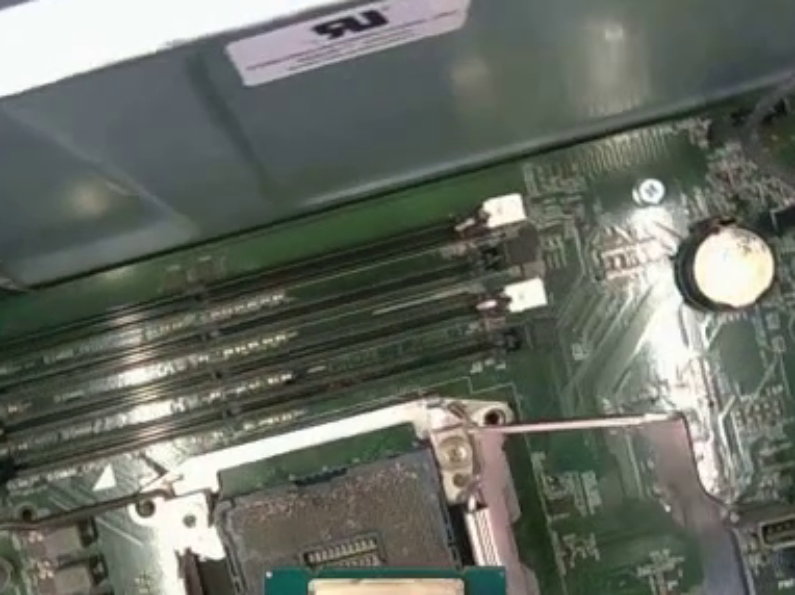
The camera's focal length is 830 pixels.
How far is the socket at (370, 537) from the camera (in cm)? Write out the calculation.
Physical span ≈ 5.7 cm
Endpoints: (235, 575), (447, 516)
Span in the image = √((447 − 235)² + (575 − 516)²) = 220 px
Depth = focal length × physical span ÷ span in the image = 830 × 5.7 ÷ 220 = 21.5 cm
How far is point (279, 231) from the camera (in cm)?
21.3
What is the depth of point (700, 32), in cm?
14.3
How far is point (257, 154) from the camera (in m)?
0.15
